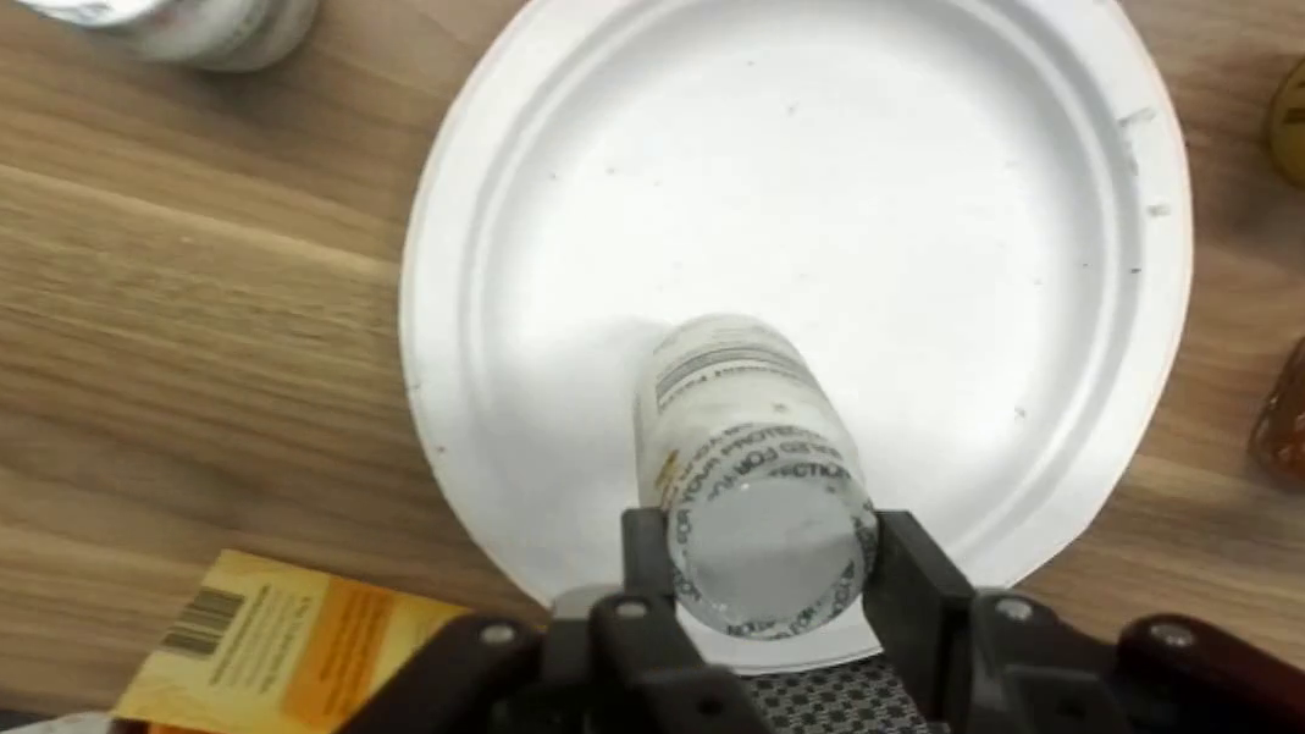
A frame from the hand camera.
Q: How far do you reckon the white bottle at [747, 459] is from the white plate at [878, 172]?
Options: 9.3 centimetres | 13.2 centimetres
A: 13.2 centimetres
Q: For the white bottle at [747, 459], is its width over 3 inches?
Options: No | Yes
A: No
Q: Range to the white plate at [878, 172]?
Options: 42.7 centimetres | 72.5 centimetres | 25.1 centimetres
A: 25.1 centimetres
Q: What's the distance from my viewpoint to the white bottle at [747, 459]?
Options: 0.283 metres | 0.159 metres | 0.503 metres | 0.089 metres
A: 0.159 metres
